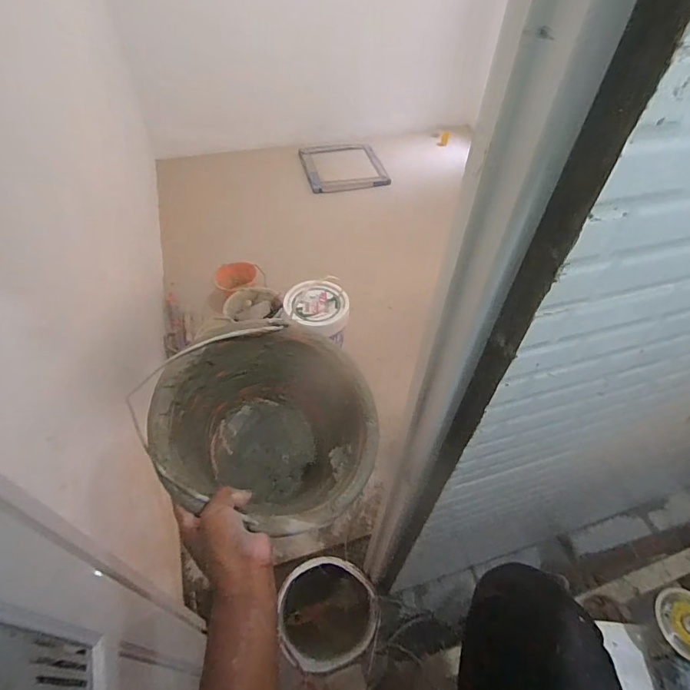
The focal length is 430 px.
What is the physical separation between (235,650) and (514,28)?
1.775ft

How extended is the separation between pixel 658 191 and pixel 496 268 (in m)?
0.149

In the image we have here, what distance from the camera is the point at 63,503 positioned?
80.9 cm

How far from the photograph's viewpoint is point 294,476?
2.056 ft

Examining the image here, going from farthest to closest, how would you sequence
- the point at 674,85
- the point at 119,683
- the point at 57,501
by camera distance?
the point at 57,501 → the point at 119,683 → the point at 674,85

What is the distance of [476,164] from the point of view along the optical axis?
1.345 ft

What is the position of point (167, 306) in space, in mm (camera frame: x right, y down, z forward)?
(-906, -198, 2215)

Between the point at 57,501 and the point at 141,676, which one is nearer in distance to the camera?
the point at 141,676

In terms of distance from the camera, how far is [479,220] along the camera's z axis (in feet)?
1.455

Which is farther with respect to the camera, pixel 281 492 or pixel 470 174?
pixel 281 492

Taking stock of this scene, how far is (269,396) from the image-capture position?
655mm

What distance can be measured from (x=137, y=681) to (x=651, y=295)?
3.129 feet

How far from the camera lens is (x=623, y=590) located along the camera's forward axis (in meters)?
0.865

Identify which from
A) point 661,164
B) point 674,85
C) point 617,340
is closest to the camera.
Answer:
point 674,85

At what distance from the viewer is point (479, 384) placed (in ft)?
2.007

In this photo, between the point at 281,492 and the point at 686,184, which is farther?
the point at 281,492

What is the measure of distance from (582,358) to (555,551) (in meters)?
1.302

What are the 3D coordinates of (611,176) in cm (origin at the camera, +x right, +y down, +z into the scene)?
(21.3, -13.5, 34.8)

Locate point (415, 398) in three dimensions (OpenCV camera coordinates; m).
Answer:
(0.114, 0.086, 0.703)

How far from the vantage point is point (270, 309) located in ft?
7.186

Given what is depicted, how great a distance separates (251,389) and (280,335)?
0.126 m

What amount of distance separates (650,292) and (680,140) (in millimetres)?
225

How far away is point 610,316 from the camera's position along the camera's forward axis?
20.90 inches
